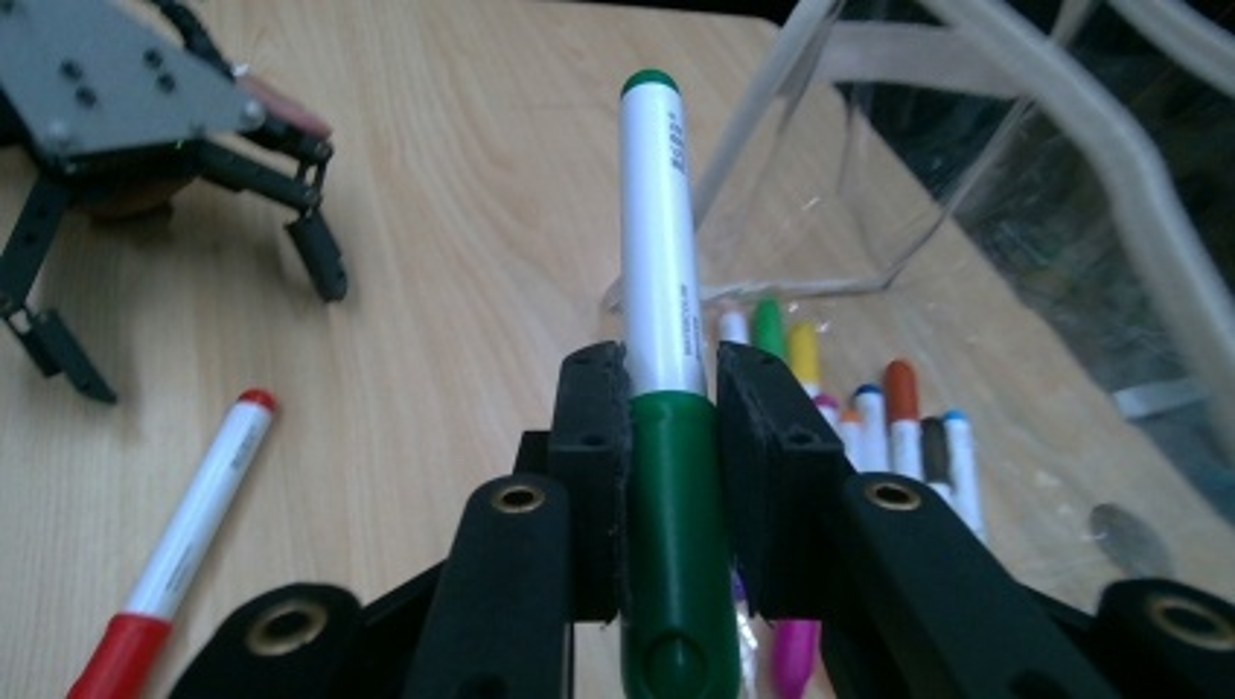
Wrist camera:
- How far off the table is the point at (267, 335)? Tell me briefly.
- Relative to the table, the height of the point at (267, 335) is 0.0 cm.
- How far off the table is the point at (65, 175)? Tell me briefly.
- Measured up from the table, the point at (65, 175) is at 7.0 cm.
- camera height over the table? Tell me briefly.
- The camera is 25.4 cm above the table.
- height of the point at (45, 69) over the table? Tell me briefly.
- Relative to the table, the height of the point at (45, 69) is 10.5 cm.
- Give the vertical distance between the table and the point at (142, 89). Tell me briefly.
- Relative to the table, the height of the point at (142, 89) is 9.5 cm.
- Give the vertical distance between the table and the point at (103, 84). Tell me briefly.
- Measured up from the table, the point at (103, 84) is at 9.8 cm.
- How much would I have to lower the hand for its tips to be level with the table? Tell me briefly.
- The fingertips are 16.7 cm off the table.
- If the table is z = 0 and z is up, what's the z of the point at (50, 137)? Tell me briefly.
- The point at (50, 137) is 9.0 cm above the table.
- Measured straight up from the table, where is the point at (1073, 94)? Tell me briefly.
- Relative to the table, the height of the point at (1073, 94) is 19.6 cm.
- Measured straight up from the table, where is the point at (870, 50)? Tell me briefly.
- Relative to the table, the height of the point at (870, 50) is 14.0 cm.
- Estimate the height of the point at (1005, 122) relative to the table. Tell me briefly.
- Relative to the table, the height of the point at (1005, 122) is 12.8 cm.
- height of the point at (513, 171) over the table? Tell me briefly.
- Relative to the table, the height of the point at (513, 171) is 0.0 cm.
